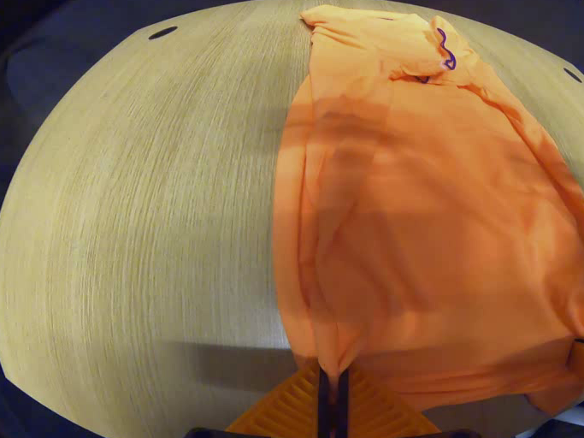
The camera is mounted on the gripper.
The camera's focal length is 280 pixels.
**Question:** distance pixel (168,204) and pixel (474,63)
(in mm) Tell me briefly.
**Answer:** ~347 mm

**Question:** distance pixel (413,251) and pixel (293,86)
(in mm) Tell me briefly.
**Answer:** ~183 mm

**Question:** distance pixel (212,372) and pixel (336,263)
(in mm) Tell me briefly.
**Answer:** ~105 mm

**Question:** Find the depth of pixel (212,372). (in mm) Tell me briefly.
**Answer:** Roughly 133 mm.

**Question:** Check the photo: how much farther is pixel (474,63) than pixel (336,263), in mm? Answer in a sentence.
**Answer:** The gap is 70 mm.

